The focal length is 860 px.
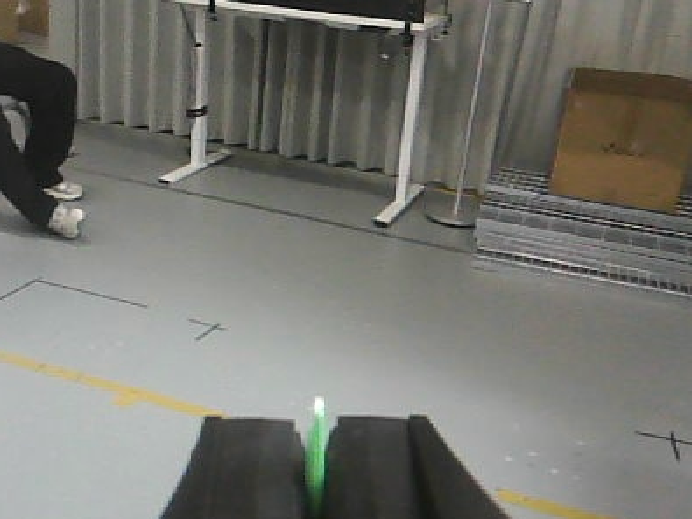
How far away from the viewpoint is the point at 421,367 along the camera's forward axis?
2449mm

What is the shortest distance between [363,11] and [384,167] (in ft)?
3.396

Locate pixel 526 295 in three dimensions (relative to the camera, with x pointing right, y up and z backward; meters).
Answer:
(0.628, -0.126, -3.056)

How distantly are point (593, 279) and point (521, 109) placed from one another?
1109 millimetres

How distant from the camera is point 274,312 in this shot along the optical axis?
269.7cm

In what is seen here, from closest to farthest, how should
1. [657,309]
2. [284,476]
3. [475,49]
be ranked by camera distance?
[284,476], [657,309], [475,49]

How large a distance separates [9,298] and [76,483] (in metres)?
0.985

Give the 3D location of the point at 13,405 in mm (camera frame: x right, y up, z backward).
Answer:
(-795, -350, -2053)

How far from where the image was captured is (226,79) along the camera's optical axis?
441.0cm

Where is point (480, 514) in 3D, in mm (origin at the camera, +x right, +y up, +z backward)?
(14, -27, -93)

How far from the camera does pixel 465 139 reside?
3884mm

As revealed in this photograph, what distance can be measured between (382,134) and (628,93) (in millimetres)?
1262

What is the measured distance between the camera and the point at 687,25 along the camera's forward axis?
147.44 inches

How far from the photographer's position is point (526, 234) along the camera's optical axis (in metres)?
3.361

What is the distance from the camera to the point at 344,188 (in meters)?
4.092

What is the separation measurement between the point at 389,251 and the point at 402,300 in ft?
1.563

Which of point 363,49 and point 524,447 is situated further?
point 363,49

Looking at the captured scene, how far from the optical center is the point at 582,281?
3.246m

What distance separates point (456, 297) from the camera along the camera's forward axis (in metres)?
2.973

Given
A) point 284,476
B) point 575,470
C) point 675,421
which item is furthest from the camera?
point 675,421

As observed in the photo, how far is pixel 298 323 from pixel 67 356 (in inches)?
27.41

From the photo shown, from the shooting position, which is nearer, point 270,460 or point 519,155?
point 270,460
